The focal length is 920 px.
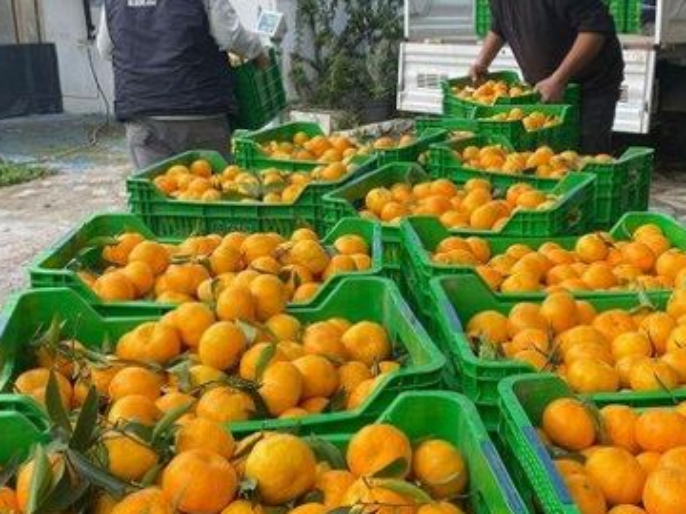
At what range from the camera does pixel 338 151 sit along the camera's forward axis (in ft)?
13.8

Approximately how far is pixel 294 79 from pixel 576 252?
8.47 meters

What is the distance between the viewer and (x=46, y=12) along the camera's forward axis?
12.8 meters

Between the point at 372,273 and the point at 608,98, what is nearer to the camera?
the point at 372,273

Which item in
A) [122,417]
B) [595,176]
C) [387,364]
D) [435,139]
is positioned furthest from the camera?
[435,139]

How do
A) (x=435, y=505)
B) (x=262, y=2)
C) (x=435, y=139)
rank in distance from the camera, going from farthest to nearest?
(x=262, y=2)
(x=435, y=139)
(x=435, y=505)

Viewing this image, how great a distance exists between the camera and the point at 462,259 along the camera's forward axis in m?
2.70

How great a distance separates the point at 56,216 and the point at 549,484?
685cm

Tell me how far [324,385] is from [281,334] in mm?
307

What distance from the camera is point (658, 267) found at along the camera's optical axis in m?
2.76

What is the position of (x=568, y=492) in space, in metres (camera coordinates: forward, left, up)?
(1.44, -0.36, -0.37)

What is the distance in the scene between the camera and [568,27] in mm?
4725

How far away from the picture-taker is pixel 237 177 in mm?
3691

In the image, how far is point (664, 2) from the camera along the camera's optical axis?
6.62 metres

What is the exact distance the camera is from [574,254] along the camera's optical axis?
2879mm

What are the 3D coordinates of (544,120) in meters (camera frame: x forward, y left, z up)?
(4.59, -1.02, 0.69)

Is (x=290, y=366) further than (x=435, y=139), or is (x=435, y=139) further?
(x=435, y=139)

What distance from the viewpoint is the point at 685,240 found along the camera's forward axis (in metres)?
2.90

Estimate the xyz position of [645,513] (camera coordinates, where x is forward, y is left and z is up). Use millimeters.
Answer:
(1524, -509, -433)

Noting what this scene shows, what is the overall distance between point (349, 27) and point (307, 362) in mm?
9643

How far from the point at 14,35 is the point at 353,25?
4740 millimetres

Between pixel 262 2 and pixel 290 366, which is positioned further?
pixel 262 2

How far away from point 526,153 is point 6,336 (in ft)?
8.46
